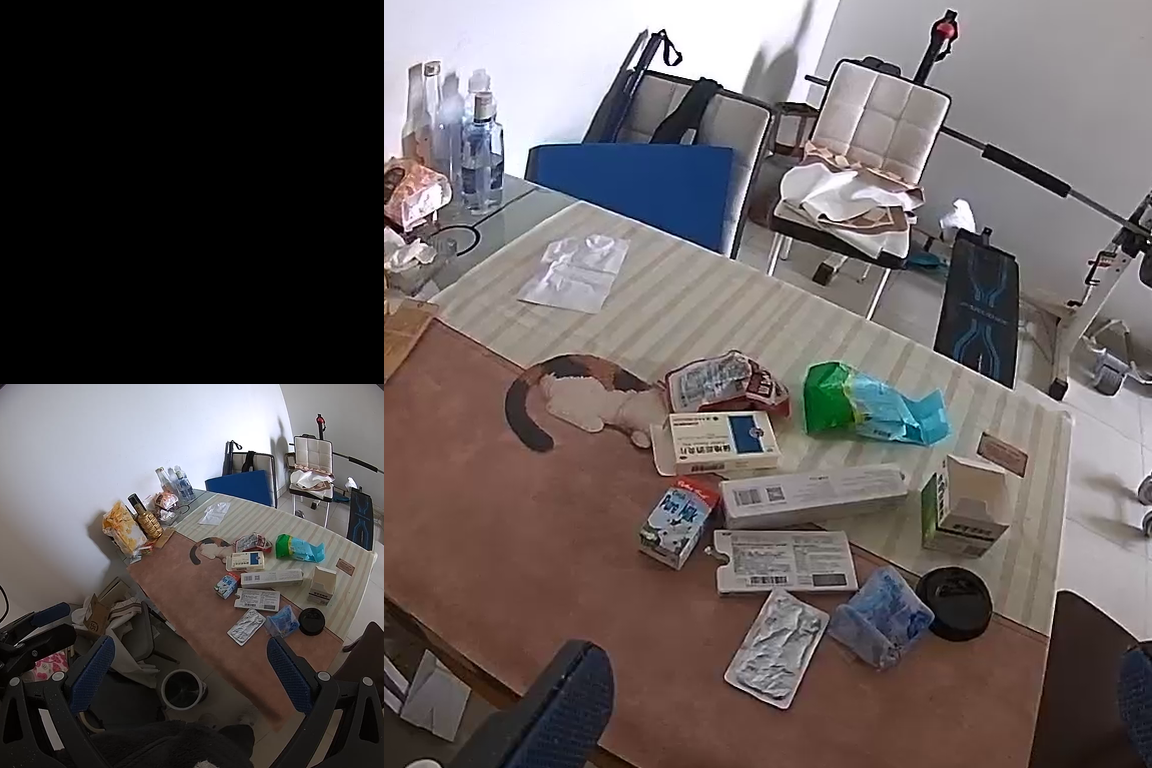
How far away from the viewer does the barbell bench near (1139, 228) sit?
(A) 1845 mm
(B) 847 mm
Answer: (A)
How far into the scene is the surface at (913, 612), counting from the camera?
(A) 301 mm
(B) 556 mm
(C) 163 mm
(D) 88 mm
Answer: (B)
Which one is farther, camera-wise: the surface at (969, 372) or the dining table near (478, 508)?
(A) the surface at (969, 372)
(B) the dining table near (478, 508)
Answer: (A)
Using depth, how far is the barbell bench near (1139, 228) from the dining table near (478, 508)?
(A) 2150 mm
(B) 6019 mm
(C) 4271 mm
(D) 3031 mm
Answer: (A)
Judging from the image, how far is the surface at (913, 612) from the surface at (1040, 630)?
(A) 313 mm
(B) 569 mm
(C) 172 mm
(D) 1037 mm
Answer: (C)
